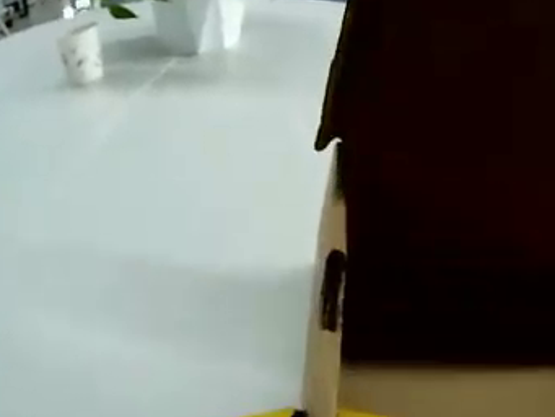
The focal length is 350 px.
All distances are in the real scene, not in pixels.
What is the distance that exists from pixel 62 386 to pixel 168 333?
74 mm

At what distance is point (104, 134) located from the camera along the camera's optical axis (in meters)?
0.32

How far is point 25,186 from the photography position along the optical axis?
269mm

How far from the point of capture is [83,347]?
166mm

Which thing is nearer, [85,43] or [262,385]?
[262,385]

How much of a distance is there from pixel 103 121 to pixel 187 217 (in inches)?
7.81

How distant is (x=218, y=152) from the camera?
0.29 m

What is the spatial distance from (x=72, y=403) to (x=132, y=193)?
0.534 ft

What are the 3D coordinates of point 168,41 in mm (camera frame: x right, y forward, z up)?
(-171, 468, 259)

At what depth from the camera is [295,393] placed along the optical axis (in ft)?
0.51

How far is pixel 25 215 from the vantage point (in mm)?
242

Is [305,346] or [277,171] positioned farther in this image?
[277,171]

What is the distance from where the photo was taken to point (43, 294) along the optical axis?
0.19 meters

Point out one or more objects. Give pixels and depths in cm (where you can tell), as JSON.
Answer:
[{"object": "paper cup", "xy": [80, 51], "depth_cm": 38.7}, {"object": "white table", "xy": [44, 277], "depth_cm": 19.9}, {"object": "hinged lid", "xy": [549, 80]}]

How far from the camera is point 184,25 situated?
43.9 centimetres

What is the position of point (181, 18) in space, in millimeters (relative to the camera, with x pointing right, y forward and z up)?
(-143, 431, 276)
